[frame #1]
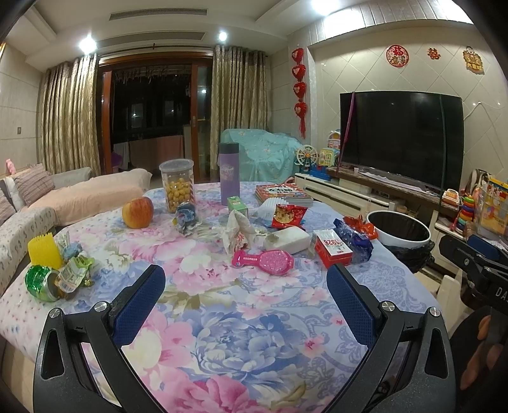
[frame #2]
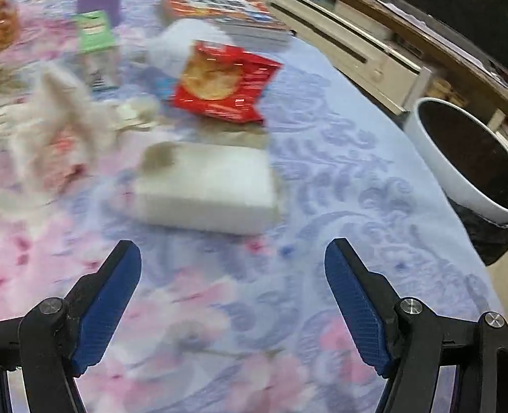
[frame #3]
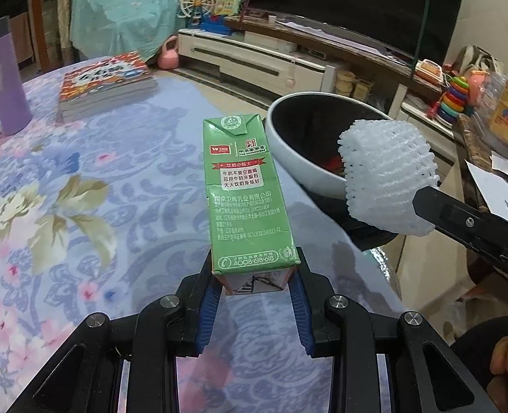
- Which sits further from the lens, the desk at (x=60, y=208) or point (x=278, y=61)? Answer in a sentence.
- I'd go with point (x=278, y=61).
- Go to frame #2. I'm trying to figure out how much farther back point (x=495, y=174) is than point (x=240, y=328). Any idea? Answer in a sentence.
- I'd say 7.8 inches.
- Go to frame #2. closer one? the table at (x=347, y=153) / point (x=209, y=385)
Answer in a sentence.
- Point (x=209, y=385) is nearer.
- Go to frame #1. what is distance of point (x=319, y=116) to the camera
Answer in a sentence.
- Its depth is about 80.2 inches.
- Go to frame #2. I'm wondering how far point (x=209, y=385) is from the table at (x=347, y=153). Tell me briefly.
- Best guess: 8.4 inches.
